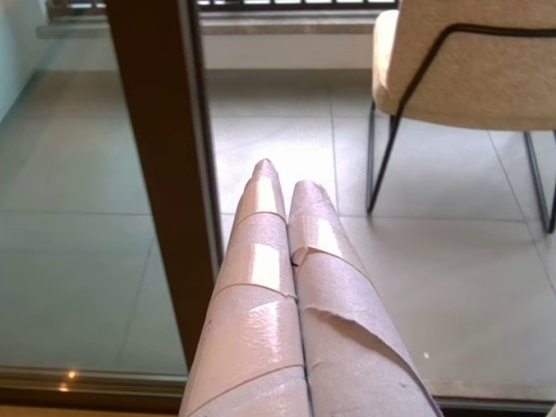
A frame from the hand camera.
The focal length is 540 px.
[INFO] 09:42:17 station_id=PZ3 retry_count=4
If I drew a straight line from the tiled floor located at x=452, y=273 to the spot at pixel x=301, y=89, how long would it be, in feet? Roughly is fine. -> Approximately 4 feet
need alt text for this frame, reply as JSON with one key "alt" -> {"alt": "Two tape-wrapped gripper fingers pointing past a door frame, with a beige chair at the upper right"}
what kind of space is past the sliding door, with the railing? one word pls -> Balcony
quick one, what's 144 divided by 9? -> It's 16
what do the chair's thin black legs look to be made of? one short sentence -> The legs look like they're made of metal.
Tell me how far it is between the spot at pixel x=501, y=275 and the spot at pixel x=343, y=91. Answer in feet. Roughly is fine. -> Approximately 4 feet
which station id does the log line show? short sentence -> The station id in the log is PZ3.
